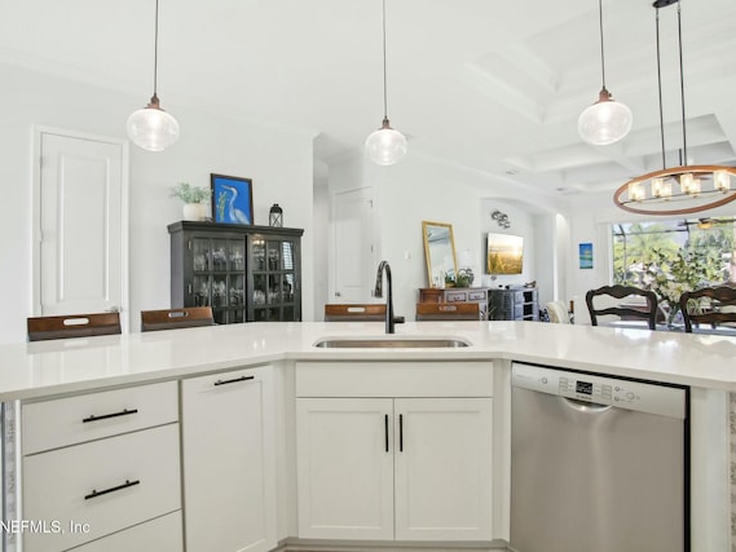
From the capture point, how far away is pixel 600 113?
2.24m

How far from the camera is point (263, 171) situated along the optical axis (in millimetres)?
4451

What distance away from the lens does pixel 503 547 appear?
168cm

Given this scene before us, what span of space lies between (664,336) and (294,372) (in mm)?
1678

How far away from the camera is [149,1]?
8.18ft

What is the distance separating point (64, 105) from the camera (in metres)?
3.30

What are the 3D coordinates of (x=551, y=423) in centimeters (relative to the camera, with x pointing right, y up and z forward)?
(64, -52, 152)

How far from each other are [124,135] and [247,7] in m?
1.72

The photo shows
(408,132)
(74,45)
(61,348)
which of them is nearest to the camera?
(61,348)

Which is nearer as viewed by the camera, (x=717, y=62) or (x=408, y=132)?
(x=717, y=62)

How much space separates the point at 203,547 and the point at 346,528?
1.69ft

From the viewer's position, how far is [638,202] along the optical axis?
3.55 metres

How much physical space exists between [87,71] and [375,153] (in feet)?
8.08

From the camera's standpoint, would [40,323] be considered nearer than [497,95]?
Yes

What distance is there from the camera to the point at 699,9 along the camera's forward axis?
9.92 feet

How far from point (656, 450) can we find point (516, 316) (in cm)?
594

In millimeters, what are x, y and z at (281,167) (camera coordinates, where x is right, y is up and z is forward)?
(-931, 1164, 4594)

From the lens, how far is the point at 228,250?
378 centimetres

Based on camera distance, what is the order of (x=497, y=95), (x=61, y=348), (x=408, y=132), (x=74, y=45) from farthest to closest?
(x=408, y=132) → (x=497, y=95) → (x=74, y=45) → (x=61, y=348)

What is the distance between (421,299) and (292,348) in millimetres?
4232

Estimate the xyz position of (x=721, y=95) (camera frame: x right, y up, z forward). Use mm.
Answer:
(3061, 1571, 3785)

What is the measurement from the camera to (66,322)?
7.20ft

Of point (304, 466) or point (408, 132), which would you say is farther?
point (408, 132)
